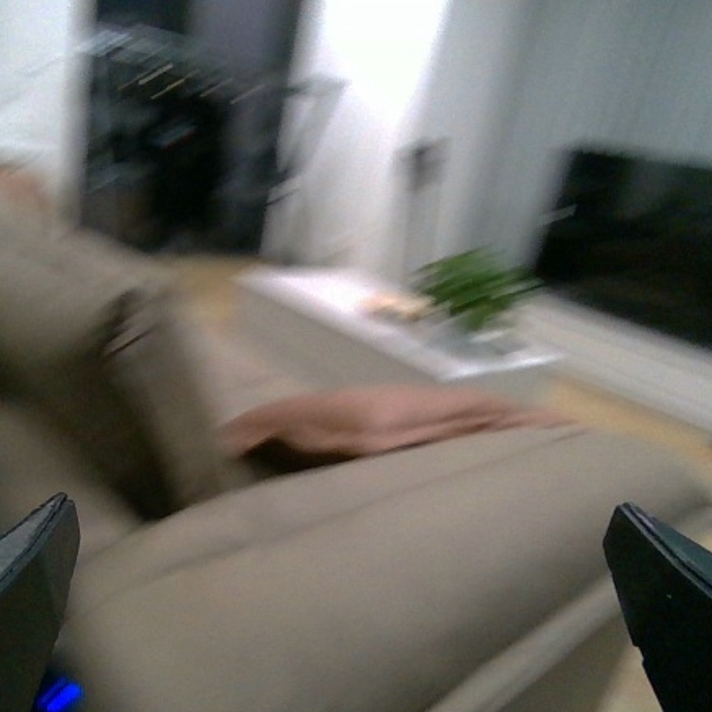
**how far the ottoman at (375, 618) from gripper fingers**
377 mm

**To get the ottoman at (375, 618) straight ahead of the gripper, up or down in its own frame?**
down

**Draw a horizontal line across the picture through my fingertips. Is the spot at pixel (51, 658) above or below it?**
below

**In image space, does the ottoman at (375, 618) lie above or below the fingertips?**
below

